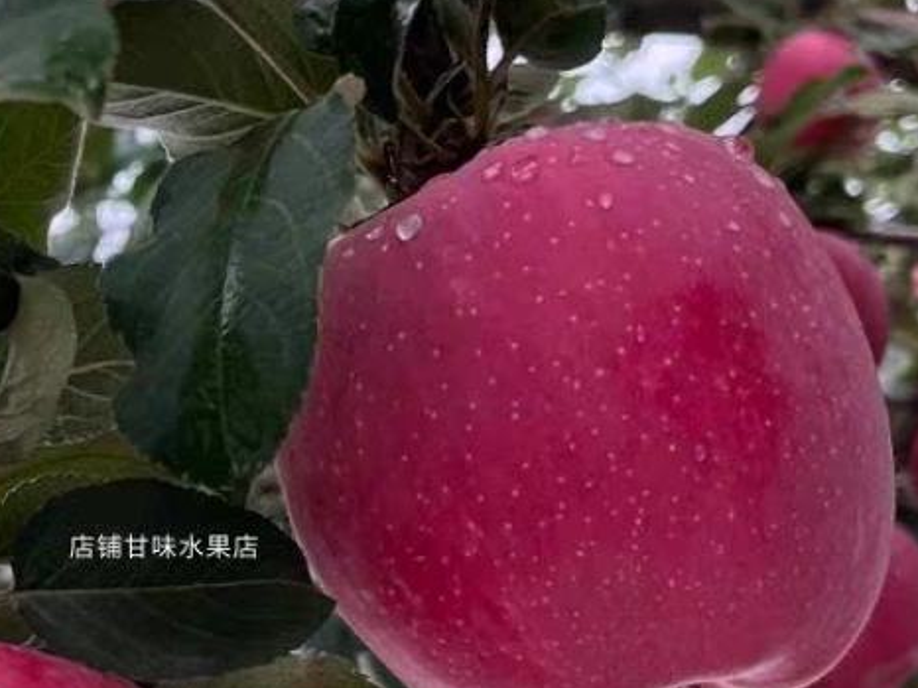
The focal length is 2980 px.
From where the picture was taken, the green leaf seen at (229, 292) is about 363 mm away.
